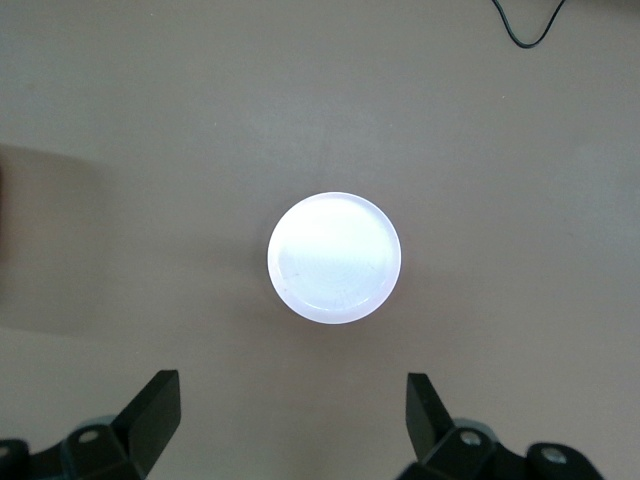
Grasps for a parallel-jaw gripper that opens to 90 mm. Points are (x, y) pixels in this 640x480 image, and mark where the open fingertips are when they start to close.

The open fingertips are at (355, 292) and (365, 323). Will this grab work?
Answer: Yes

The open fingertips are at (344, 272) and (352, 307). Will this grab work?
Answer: No

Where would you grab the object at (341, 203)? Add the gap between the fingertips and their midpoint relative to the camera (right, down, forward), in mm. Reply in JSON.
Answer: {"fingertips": [[337, 245], [348, 184]], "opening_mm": 86, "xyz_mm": [29, -37, 545]}

